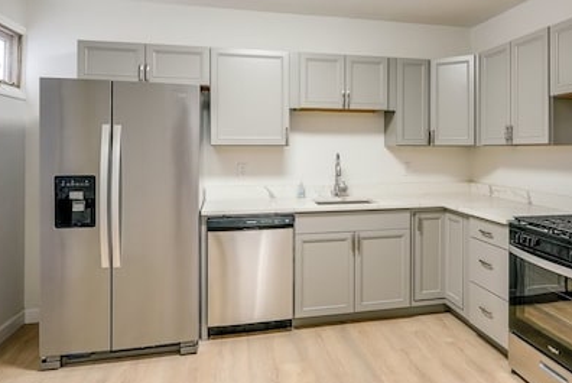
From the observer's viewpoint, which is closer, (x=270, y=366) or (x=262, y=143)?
(x=270, y=366)

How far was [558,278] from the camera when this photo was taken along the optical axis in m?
2.19

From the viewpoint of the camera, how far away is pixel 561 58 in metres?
2.58

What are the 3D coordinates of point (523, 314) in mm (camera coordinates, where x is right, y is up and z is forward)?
(1376, -709, 2506)

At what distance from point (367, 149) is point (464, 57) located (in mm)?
1187

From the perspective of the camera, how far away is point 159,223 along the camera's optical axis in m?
3.11

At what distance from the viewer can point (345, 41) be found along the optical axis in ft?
13.0

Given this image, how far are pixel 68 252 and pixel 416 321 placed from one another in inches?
98.3

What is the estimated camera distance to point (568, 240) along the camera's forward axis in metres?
2.08

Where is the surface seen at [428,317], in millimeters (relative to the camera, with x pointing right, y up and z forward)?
(1161, -1009, 3615)

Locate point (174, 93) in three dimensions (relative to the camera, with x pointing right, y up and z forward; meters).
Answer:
(-0.72, 0.65, 3.03)

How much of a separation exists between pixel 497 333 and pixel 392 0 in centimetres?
256

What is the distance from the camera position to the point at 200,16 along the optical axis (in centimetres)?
380

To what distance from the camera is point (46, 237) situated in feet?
9.98

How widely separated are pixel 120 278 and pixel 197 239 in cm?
51

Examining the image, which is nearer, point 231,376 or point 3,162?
point 231,376

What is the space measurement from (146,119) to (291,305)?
1.67 meters

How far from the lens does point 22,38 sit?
366 centimetres

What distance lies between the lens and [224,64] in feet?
11.7

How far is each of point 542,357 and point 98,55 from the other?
355 centimetres

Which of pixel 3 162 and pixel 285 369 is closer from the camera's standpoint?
pixel 285 369
